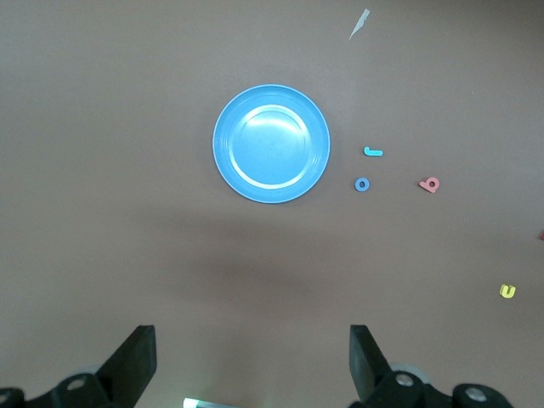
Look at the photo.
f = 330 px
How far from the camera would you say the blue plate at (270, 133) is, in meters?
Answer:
0.568 m
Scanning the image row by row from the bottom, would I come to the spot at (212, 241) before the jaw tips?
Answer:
no
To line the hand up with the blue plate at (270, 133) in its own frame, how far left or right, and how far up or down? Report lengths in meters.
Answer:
right 0.003 m, up 0.153 m
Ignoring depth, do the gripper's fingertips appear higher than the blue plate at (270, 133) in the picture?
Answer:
no
